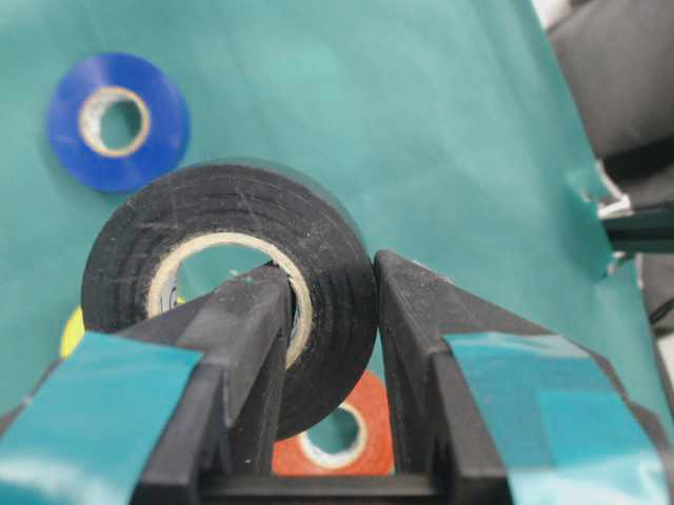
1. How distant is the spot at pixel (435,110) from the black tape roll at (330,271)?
~0.266 m
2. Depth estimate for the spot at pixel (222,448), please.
~0.085 m
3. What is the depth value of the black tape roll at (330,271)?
~0.141 m
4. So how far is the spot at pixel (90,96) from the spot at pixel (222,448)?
~0.332 m
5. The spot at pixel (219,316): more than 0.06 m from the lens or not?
yes
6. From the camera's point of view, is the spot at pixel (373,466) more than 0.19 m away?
yes
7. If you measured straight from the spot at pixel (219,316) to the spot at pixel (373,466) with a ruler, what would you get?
~0.282 m
